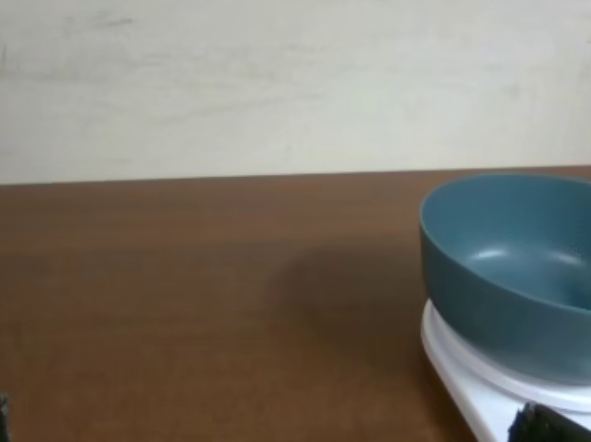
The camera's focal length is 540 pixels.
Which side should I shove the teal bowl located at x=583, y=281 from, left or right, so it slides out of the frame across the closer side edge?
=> left
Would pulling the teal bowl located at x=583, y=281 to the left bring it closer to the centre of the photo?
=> yes
